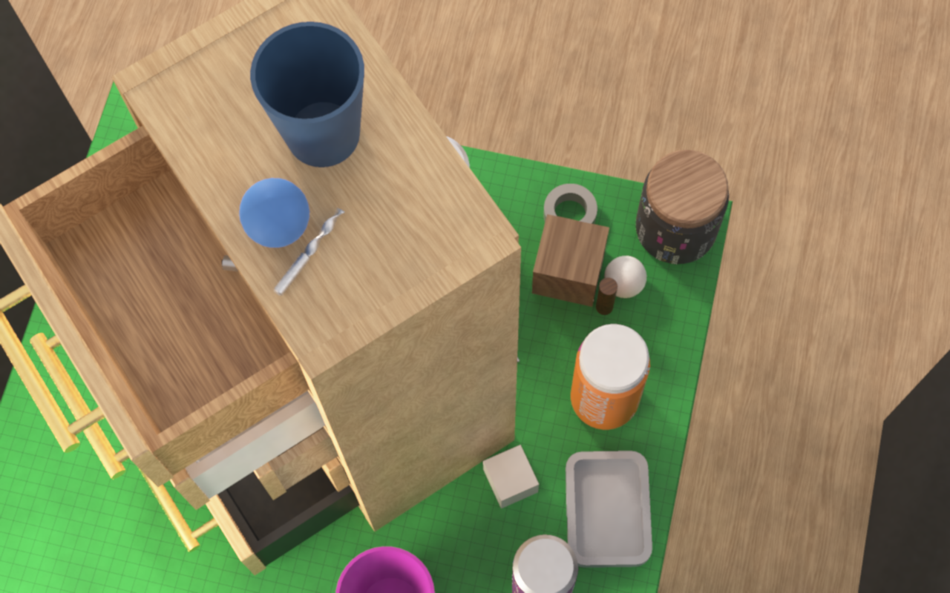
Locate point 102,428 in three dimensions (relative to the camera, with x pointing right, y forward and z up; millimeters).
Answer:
(-348, 1406, -123)

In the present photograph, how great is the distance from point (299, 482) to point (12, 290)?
45.4 cm

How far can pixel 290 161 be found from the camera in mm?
958

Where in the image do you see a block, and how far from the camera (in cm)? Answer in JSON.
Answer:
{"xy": [510, 476], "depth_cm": 134.9}

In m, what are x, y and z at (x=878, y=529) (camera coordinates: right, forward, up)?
(0.515, 1.918, -0.298)

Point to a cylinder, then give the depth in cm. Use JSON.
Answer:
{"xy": [606, 296], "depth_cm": 138.4}

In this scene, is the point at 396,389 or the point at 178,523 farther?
the point at 178,523

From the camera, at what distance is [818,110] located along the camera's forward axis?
2.197m

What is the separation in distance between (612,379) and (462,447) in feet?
0.466

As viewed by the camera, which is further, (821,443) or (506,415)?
(821,443)

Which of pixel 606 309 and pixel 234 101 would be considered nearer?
pixel 234 101

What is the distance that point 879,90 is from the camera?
220.6cm

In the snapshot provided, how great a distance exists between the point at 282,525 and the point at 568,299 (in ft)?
1.150

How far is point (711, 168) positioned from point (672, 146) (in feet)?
2.685

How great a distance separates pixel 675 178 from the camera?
1.370m

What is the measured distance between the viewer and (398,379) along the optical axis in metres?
1.016

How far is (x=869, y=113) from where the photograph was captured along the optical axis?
2194 mm

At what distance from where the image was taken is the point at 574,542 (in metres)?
1.349

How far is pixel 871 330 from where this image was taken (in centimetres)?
208.2
